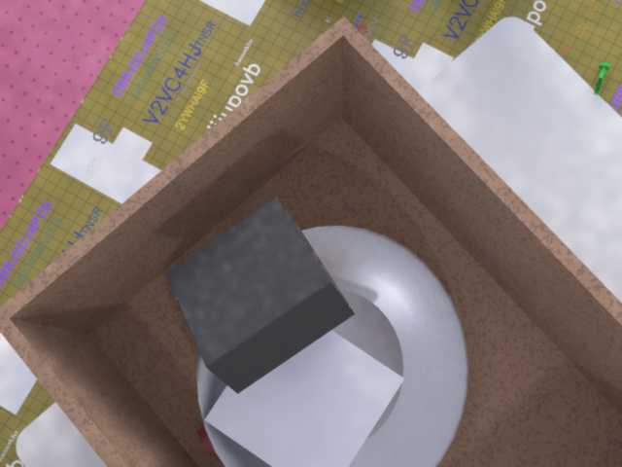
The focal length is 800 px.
Compare pixel x=324, y=4 with the tile near x=309, y=406: which one is closer to the camera? -> the tile near x=309, y=406
Distance, pixel x=324, y=4 to the tile near x=309, y=406? -> 36 cm
What is the depth value of the box near x=257, y=297? -> 49 cm
Quick one: pixel x=82, y=278 or pixel x=467, y=279, which is farther out from the camera? -> pixel x=467, y=279
What's the depth of pixel x=203, y=51 in this frame? -> 71 cm
